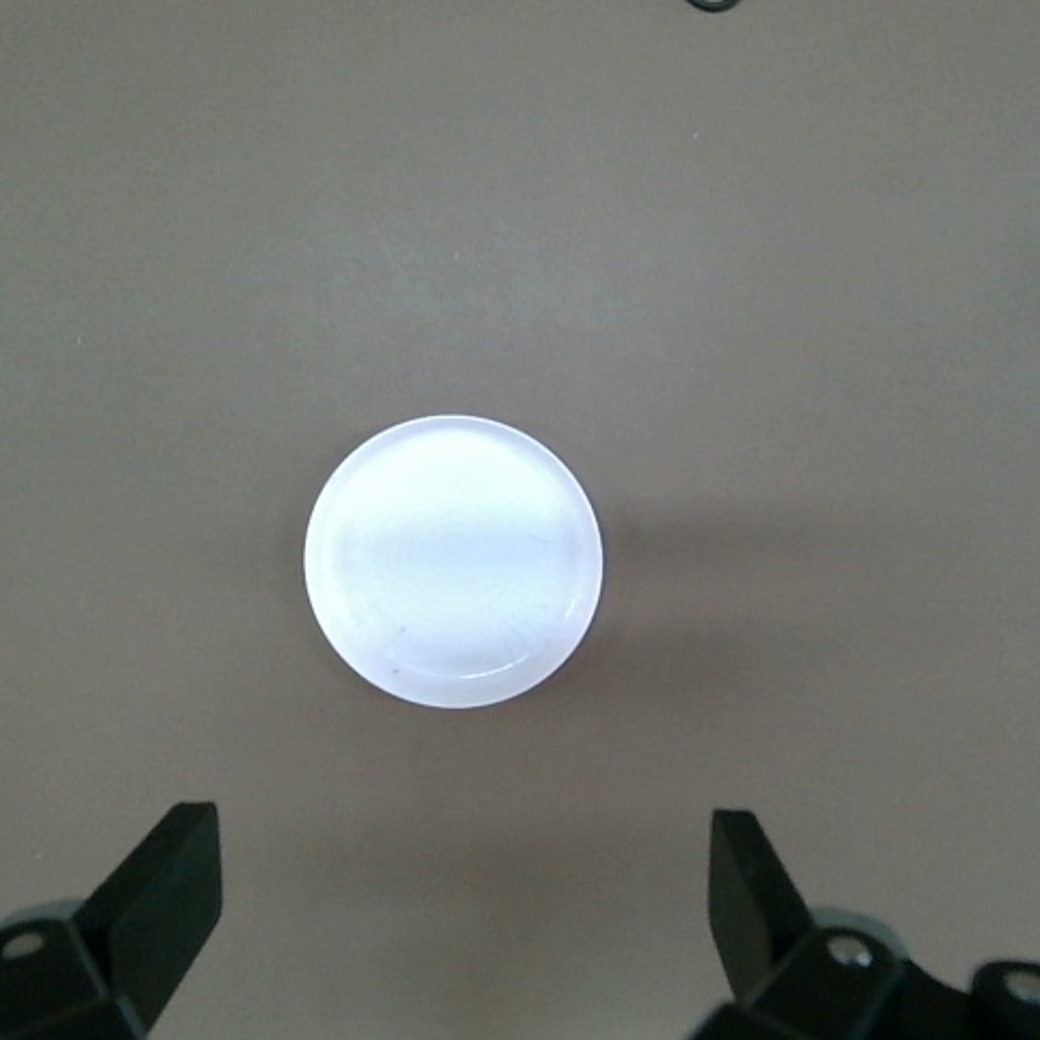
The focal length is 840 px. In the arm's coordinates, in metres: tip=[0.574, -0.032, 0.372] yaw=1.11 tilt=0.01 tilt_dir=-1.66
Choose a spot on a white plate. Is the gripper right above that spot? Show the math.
White plate: pixel (451, 536)
Where the gripper would land: (510, 547)
Offset right in the image ≈ -0.038 m
Offset up in the image ≈ 0.007 m
Image right, in the arm's axes = (cos(yaw), sin(yaw)) = (cos(1.11), sin(1.11)) = (0.445, 0.896)
Image up, in the arm's axes = (-sin(yaw), cos(yaw)) = (-0.896, 0.445)
Move = offset right × image right + offset up × image up = -0.038 × (0.445, 0.896) + 0.007 × (-0.896, 0.445) = (-0.023, -0.031) m
New position = tip + move = (0.574, -0.032) + (-0.023, -0.031) = (0.551, -0.063) m
Length of the move = √((-0.023)² + (-0.031)²) = 0.039 m
Lined up (within 0.02 m)? 0.039 ≥ 0.02, so no
